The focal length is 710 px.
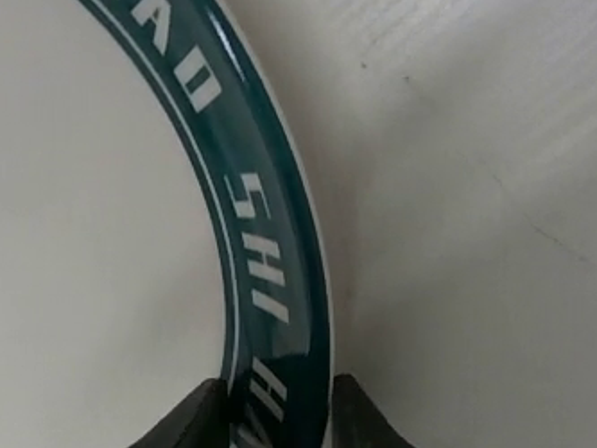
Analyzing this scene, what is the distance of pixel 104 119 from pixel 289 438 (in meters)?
0.073

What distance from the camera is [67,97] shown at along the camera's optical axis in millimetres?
145

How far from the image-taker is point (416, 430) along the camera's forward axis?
0.146 meters

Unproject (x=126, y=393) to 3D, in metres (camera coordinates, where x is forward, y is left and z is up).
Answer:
(0.166, 0.041, -0.040)

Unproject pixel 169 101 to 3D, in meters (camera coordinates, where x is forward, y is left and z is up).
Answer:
(0.132, 0.023, 0.022)

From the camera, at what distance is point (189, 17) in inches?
4.75

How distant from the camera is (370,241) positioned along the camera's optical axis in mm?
136

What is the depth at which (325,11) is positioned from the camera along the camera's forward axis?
0.125 m

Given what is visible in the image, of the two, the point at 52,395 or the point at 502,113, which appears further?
the point at 52,395

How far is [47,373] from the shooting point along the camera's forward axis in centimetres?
17.4

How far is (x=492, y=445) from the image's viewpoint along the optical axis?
141mm

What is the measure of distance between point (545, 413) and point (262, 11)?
92mm

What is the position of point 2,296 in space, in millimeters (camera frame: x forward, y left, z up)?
(171, 72, -18)

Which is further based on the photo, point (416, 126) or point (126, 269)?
point (126, 269)

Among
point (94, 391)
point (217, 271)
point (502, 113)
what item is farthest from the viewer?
point (94, 391)

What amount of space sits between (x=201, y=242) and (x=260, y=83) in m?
0.037

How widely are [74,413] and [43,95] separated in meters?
0.079

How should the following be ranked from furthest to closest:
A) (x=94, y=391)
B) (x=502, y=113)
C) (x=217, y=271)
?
(x=94, y=391) > (x=217, y=271) > (x=502, y=113)

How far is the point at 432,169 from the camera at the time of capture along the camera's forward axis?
12.7 cm

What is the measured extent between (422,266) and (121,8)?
0.071m

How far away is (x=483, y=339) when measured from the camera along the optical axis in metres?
0.134

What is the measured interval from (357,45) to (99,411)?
0.351 ft

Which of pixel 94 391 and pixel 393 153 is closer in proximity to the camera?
pixel 393 153
